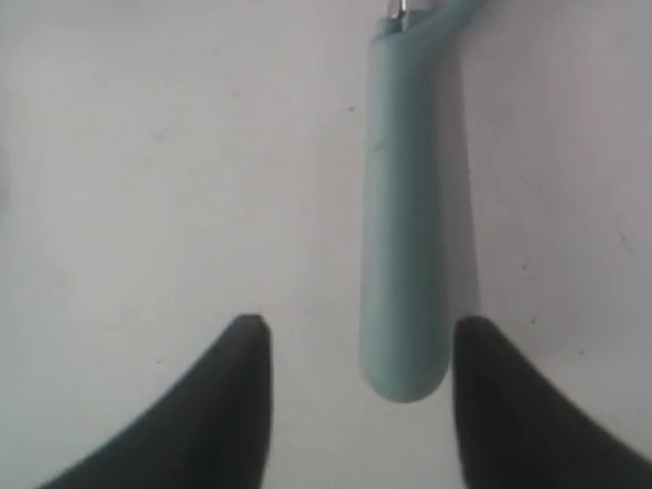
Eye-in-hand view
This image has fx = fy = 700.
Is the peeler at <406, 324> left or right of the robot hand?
right

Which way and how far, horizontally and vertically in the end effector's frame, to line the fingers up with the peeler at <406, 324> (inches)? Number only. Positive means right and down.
[0.5, 1.0]

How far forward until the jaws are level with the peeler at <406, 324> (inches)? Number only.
2.2

